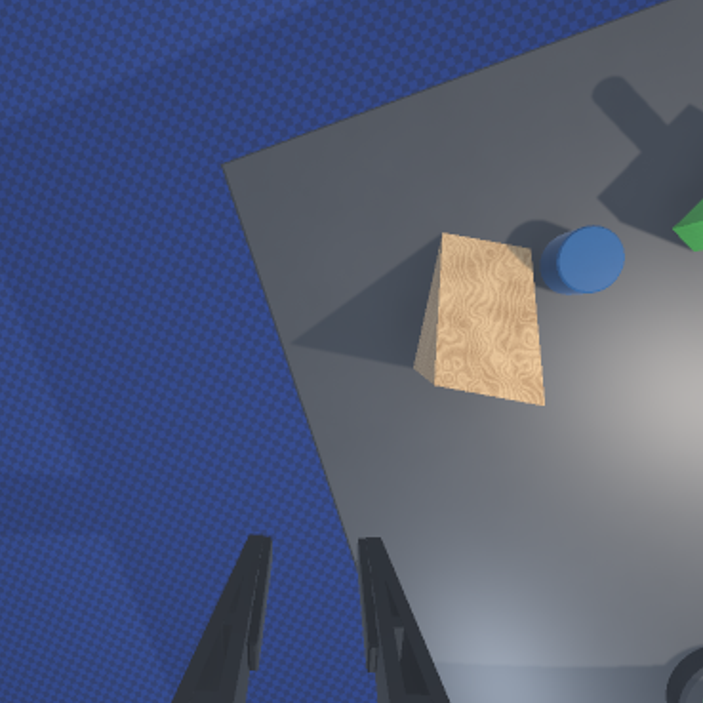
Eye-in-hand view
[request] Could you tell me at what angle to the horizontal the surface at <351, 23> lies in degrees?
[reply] 0
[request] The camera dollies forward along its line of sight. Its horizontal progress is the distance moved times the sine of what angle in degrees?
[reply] 4
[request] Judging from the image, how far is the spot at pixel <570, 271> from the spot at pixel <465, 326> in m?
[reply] 0.09
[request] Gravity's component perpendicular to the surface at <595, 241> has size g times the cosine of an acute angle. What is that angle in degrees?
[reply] 0
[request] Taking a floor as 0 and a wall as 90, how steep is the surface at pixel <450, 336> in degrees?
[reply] 44
